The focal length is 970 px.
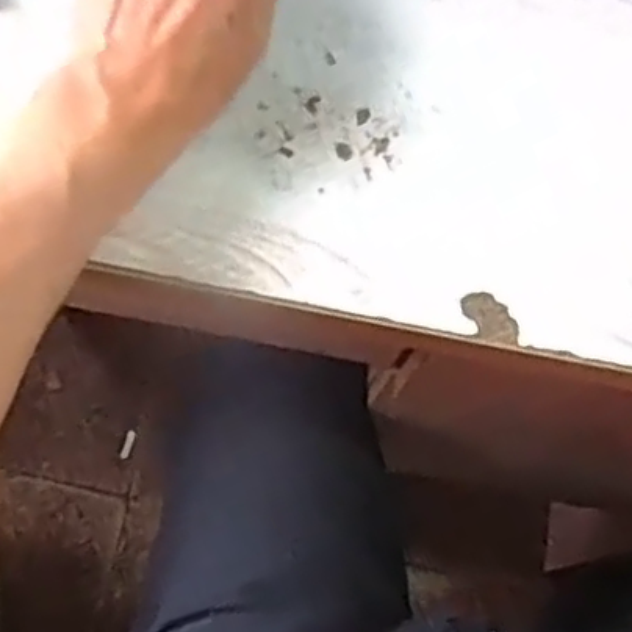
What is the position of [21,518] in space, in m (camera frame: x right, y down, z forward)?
(-0.350, 0.242, 1.113)

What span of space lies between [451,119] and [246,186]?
0.101m

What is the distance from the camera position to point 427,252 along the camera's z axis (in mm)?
431

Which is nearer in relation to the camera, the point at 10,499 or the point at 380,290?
the point at 380,290

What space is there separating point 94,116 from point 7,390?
4.40 inches

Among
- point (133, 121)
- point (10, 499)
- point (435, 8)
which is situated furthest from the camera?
point (10, 499)

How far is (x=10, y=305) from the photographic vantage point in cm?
33.9

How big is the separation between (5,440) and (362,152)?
84.5cm

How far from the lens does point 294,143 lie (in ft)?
1.445

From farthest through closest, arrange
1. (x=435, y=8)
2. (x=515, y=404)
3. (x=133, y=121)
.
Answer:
(x=515, y=404)
(x=435, y=8)
(x=133, y=121)

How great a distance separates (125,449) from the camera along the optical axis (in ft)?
3.755

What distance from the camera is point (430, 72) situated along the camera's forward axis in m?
0.463

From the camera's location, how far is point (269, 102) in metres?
0.448

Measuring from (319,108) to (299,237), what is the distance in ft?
0.216

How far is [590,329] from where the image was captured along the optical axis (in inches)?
16.99

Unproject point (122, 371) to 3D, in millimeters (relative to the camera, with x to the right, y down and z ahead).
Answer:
(-240, 69, 1182)

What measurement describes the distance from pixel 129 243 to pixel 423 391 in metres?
0.408

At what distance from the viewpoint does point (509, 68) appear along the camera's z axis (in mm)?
468

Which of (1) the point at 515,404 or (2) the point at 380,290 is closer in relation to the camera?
(2) the point at 380,290

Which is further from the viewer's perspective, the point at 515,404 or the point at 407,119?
the point at 515,404

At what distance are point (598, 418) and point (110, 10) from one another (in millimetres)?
527

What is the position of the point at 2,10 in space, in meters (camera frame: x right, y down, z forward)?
(-0.148, -0.146, 0.444)

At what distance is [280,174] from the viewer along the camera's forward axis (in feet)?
1.422
